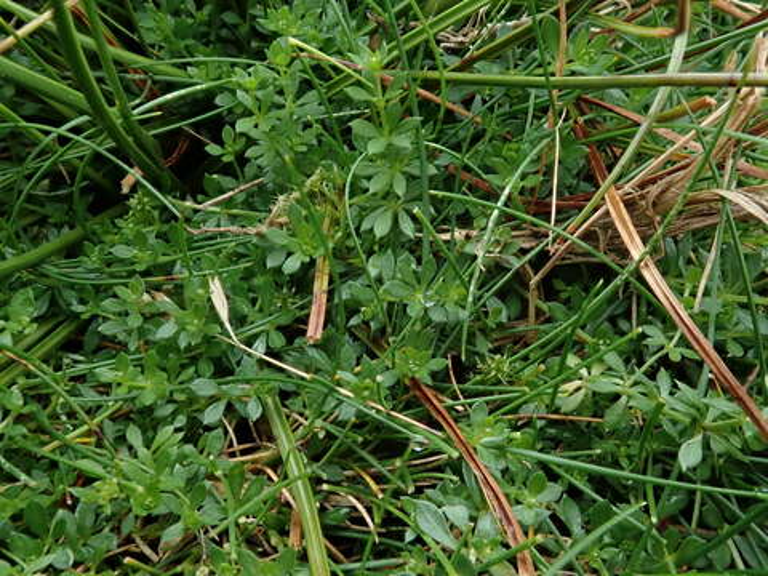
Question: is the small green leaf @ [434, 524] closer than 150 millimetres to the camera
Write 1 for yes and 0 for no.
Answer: 0

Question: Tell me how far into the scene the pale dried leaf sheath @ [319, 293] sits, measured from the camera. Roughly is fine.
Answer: 261 millimetres

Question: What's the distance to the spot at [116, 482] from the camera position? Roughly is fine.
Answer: 239 millimetres

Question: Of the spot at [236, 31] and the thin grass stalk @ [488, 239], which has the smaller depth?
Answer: the thin grass stalk @ [488, 239]

